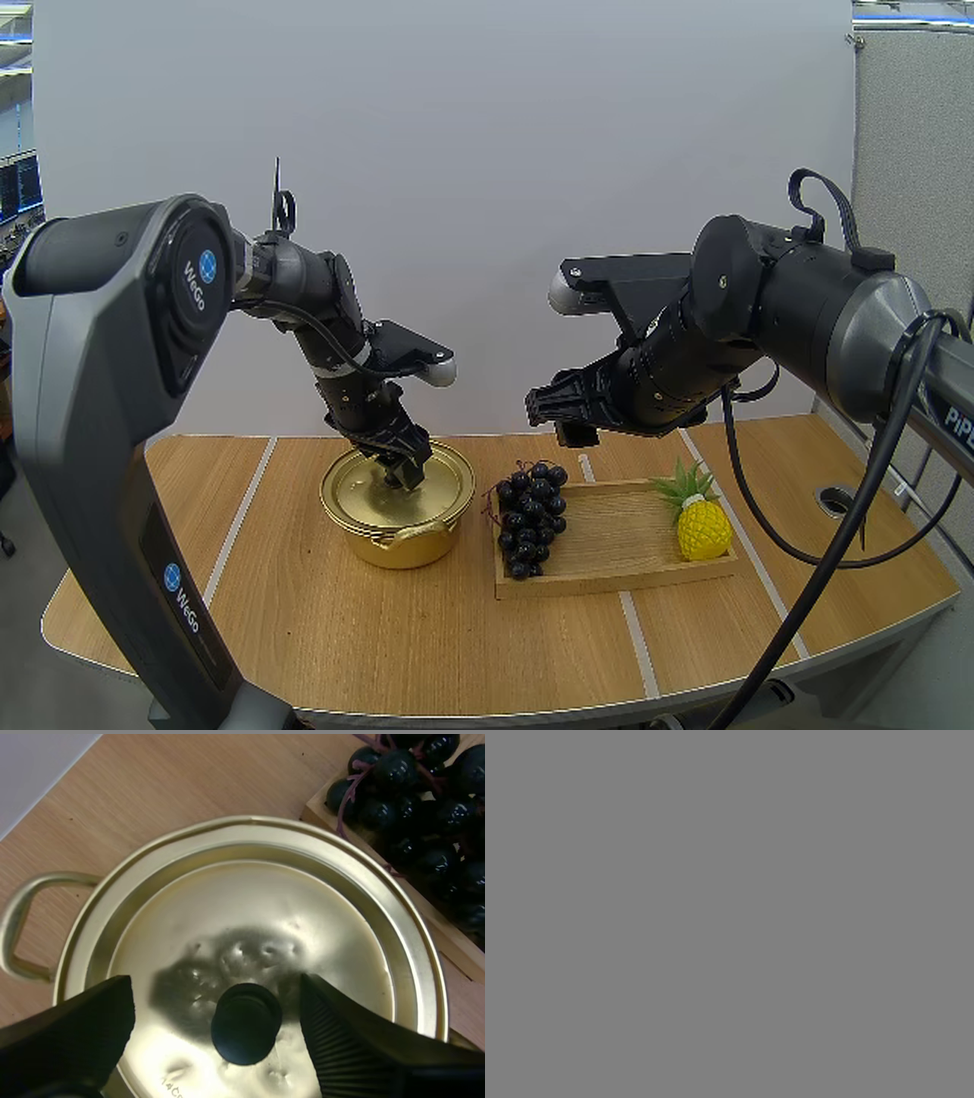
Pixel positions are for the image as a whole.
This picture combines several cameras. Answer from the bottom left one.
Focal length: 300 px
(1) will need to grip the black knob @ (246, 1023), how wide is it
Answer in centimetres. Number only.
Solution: 2.3
